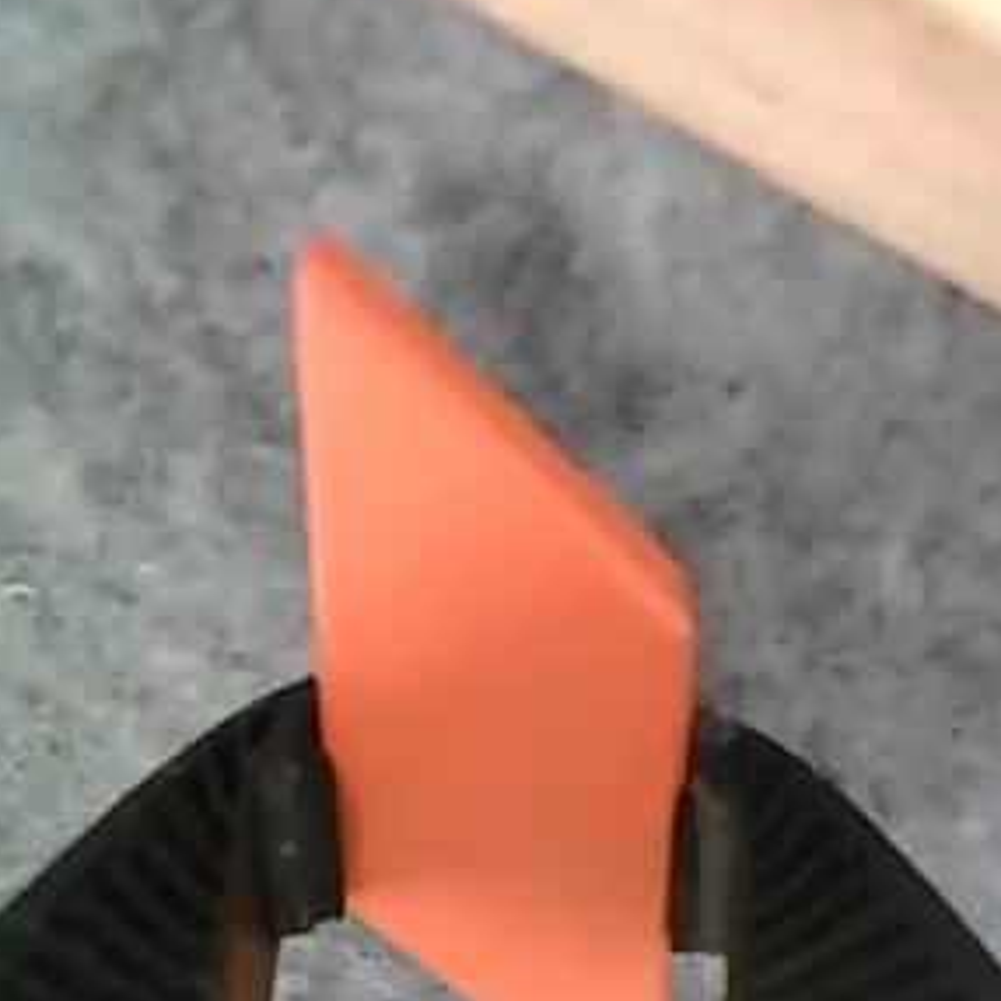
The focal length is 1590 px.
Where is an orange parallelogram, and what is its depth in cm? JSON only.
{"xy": [505, 628], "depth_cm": 10.8}
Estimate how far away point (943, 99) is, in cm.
9.4
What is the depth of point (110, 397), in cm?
12.0
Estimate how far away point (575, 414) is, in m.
0.118
